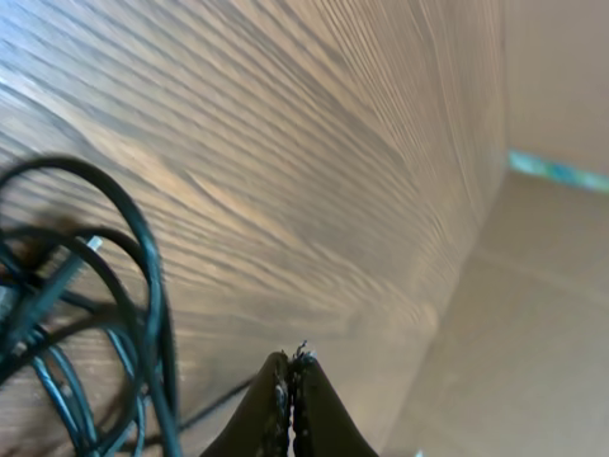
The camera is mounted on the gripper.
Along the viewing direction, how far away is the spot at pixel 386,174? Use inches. 15.9
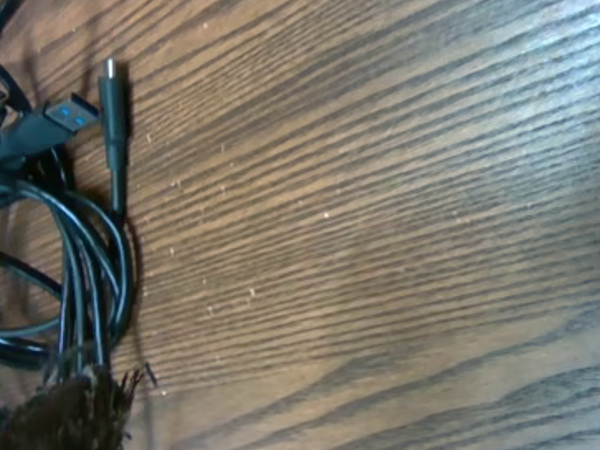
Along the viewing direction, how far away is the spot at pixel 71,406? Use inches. 3.3
